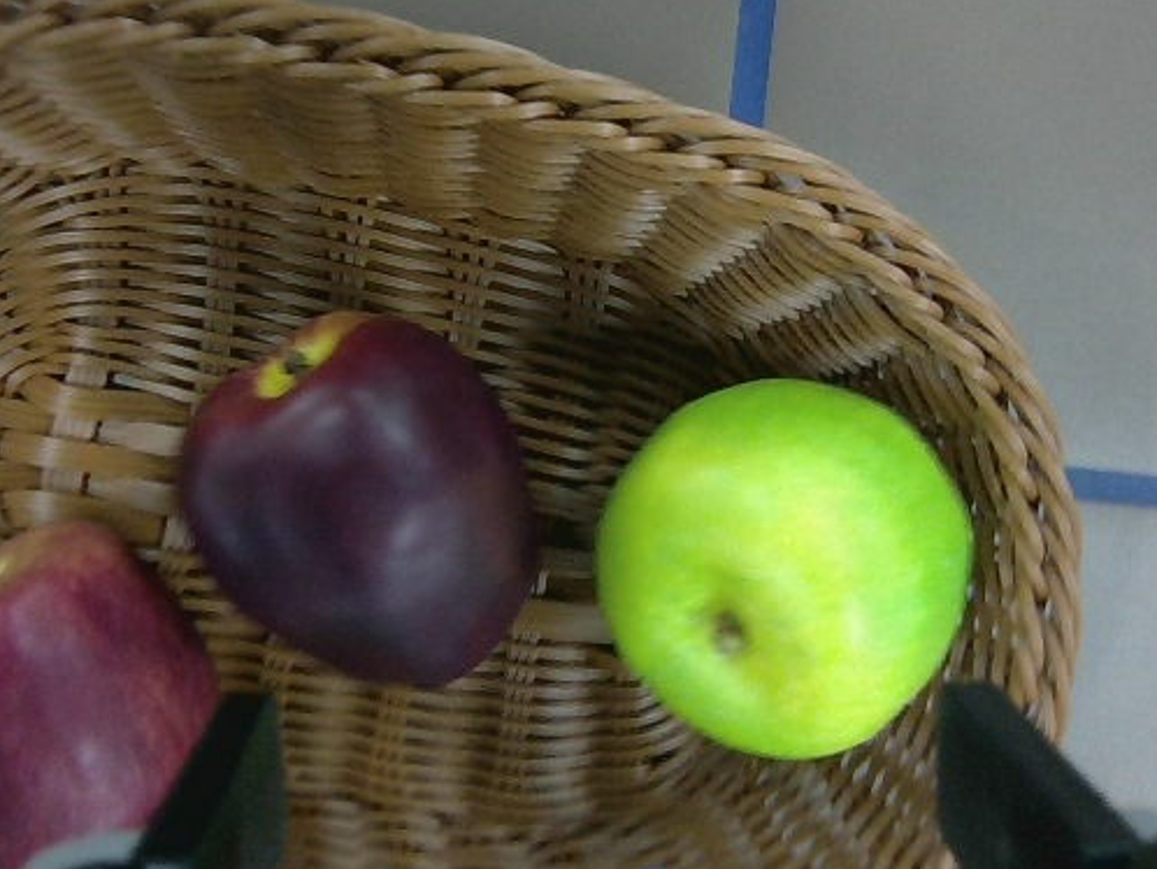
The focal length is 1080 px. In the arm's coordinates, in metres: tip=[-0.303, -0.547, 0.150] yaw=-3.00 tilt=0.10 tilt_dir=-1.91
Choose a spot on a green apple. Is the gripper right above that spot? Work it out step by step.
Green apple: at (728, 614)
Going straight down, the gripper lands at: (545, 522)
Gap right in the image ~ 0.034 m
Gap up in the image ~ -0.007 m
Image right, in the arm's axes = (cos(yaw), sin(yaw)) = (cos(-3.00), sin(-3.00)) = (-0.990, -0.141)
Image up, in the arm's axes = (-sin(yaw), cos(yaw)) = (0.141, -0.990)
Move = gap right * image right + gap up * image up = 0.034 * (-0.990, -0.141) + (-0.007) * (0.141, -0.990) = (-0.035, 0.002) m
Target = tip + move = (-0.303, -0.547) + (-0.035, 0.002) = (-0.338, -0.545) m
Distance to move = sqrt((-0.035)**2 + 0.002**2) = 0.035 m
Lined up (within 0.02 m)? 0.035 >= 0.02, so no
